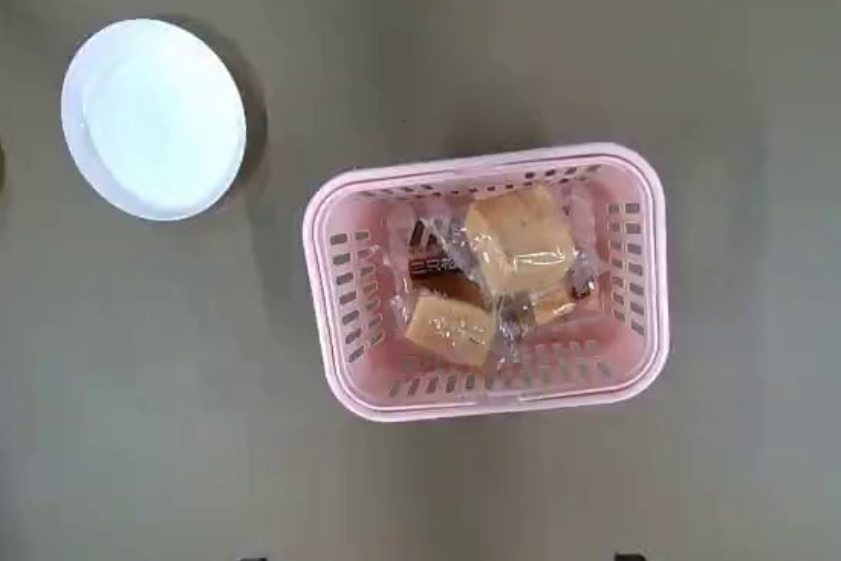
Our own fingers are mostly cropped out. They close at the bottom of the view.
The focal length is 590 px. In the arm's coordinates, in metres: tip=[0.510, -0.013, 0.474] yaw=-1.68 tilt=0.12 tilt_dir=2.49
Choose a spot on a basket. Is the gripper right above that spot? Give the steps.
Basket: at (488, 387)
Where the gripper would land: (497, 326)
Offset right in the image ≈ -0.007 m
Offset up in the image ≈ -0.052 m
Image right, in the arm's axes = (cos(yaw), sin(yaw)) = (cos(-1.68), sin(-1.68)) = (-0.109, -0.994)
Image up, in the arm's axes = (-sin(yaw), cos(yaw)) = (0.994, -0.109)
Move = offset right · image right + offset up · image up = -0.007 · (-0.109, -0.994) + (-0.052) · (0.994, -0.109) = (-0.051, 0.013) m
New position = tip + move = (0.510, -0.013) + (-0.051, 0.013) = (0.459, 0.000) m
Length of the move = √((-0.051)² + 0.013²) = 0.053 m
Lined up (within 0.02 m)? 0.053 ≥ 0.02, so no
